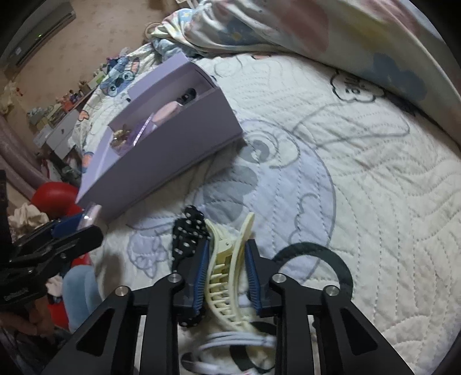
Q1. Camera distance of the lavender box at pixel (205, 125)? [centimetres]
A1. 15.3

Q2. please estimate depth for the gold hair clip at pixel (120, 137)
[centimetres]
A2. 29.6

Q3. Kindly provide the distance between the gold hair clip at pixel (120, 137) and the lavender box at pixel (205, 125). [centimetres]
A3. 24.8

